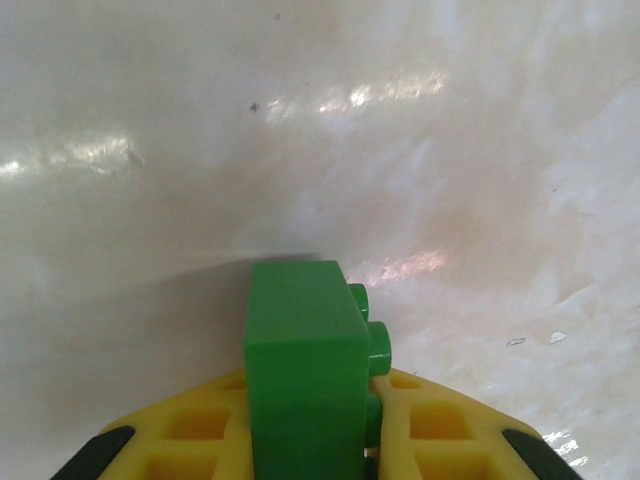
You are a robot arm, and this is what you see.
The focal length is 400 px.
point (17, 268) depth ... 7.7cm.
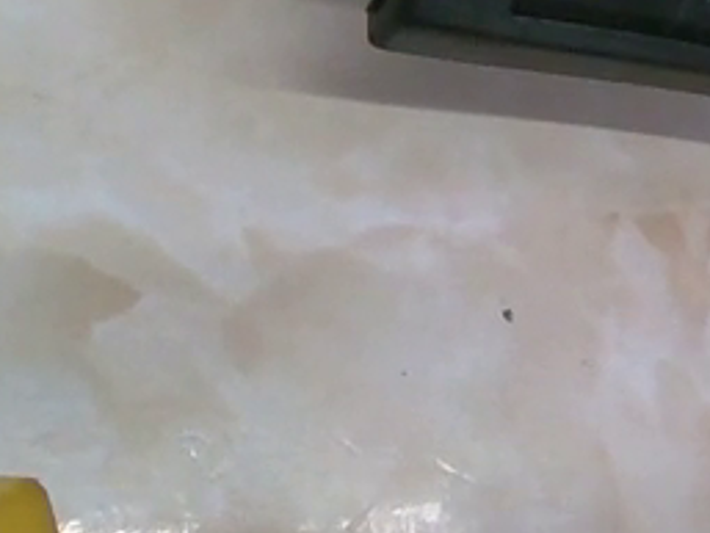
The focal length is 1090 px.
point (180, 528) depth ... 14.3cm.
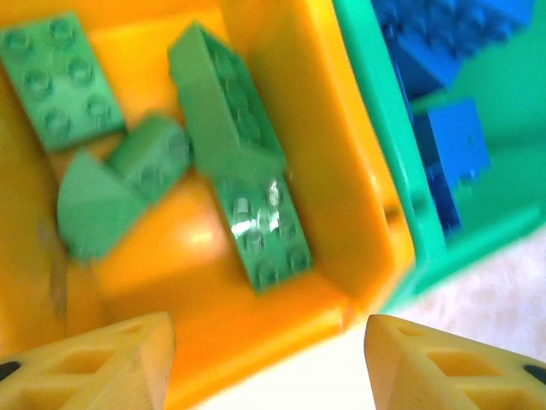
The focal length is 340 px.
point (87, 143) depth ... 14.1cm.
